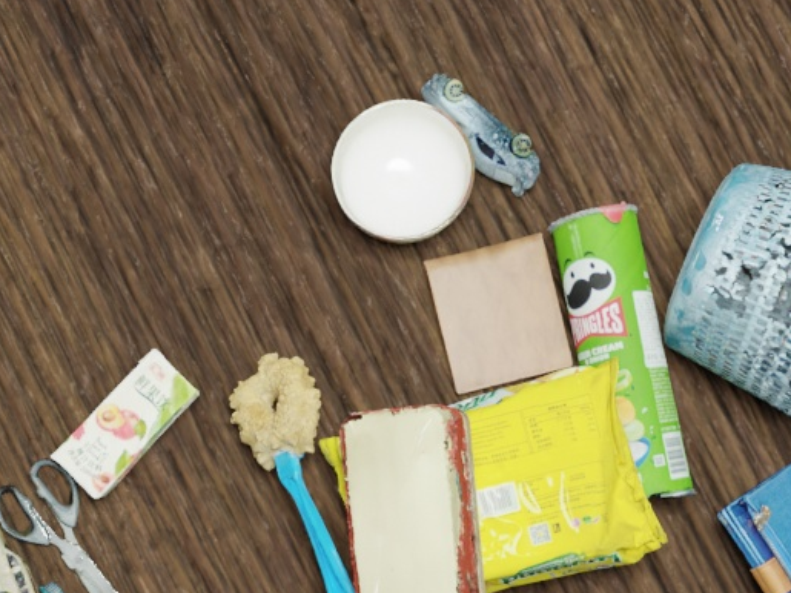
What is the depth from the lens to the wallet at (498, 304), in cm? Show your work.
Edges: (483, 247), (516, 381)
True size parallel to the image plane ≈ 11.3 cm
Size in pixels = √((516 − 483)² + (381 − 247)²) = 138 px
Focal length ≈ 1410 px
Depth = focal length × true size ÷ size in pixels = 1410 × 11.3 ÷ 138 = 115.5 cm
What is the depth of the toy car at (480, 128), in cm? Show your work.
Edges: (422, 88), (536, 181)
True size parallel to the image plane ≈ 12.0 cm
Size in pixels = √((536 − 422)² + (181 − 88)²) = 147 px
Depth = focal length × true size ÷ size in pixels = 1410 × 12.0 ÷ 147 = 115.1 cm
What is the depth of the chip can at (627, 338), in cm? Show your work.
Edges: (593, 206), (653, 497)
True size parallel to the image plane ≈ 23.7 cm
Size in pixels = √((653 − 593)² + (497 − 206)²) = 297 px
Depth = focal length × true size ÷ size in pixels = 1410 × 23.7 ÷ 297 = 112.5 cm
